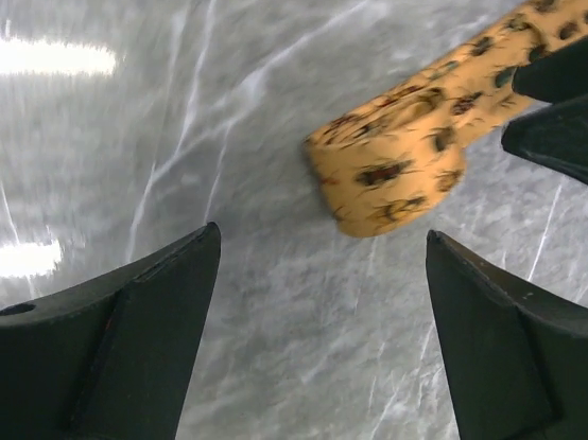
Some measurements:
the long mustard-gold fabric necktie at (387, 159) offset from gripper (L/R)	Right: 1.1 inches.
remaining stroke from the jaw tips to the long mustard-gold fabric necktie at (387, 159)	1.9 inches.
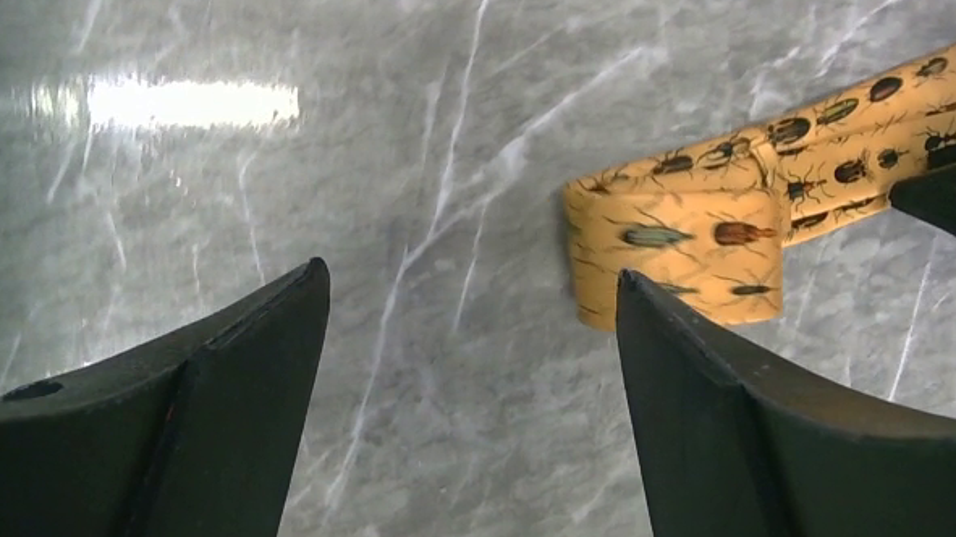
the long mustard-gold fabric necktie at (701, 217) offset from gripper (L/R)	Right: 3.6 inches.
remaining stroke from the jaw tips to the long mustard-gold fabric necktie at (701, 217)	3.4 inches.
